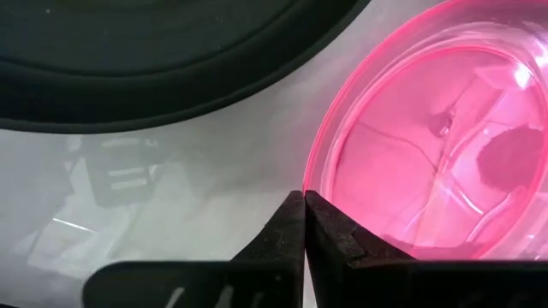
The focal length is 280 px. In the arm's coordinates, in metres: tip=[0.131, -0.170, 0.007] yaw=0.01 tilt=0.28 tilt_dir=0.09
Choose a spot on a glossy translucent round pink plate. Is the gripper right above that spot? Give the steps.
Glossy translucent round pink plate: pixel (426, 162)
Where the gripper would land: (292, 192)
Gap right in the picture ≈ 0.072 m
Gap up in the picture ≈ 0.005 m
Picture right, in the arm's axes = (cos(yaw), sin(yaw)) = (cos(0.01), sin(0.01)) = (1.000, 0.010)
Picture up, in the arm's axes = (-sin(yaw), cos(yaw)) = (-0.010, 1.000)
Move = gap right × picture right + gap up × picture up = 0.072 × (1.000, 0.010) + 0.005 × (-0.010, 1.000) = (0.072, 0.006) m
Target = tip + move = (0.131, -0.170) + (0.072, 0.006) = (0.203, -0.164) m
Length of the move = √(0.072² + 0.006²) = 0.072 m
Lined up (within 0.02 m)? 0.072 ≥ 0.02, so no
